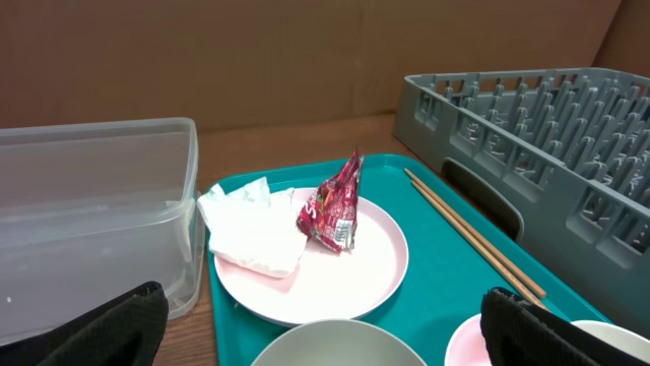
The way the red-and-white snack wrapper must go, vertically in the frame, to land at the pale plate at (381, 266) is down.
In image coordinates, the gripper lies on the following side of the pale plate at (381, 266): left.
